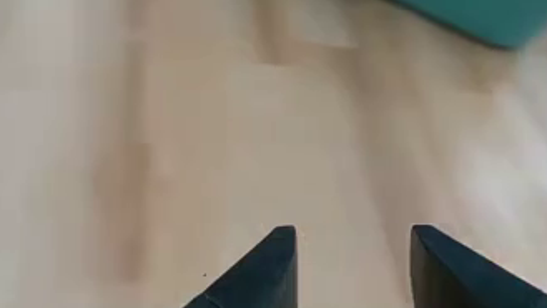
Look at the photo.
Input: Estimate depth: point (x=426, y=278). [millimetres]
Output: 90 millimeters
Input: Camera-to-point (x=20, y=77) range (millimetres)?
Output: 261 millimeters
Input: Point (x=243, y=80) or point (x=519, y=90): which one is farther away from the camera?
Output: point (x=519, y=90)
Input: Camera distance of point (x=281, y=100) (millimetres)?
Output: 298 millimeters
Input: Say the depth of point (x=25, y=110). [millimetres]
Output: 248 millimeters
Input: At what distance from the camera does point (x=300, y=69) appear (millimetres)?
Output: 320 millimeters
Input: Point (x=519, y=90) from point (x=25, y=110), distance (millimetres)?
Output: 310 millimeters
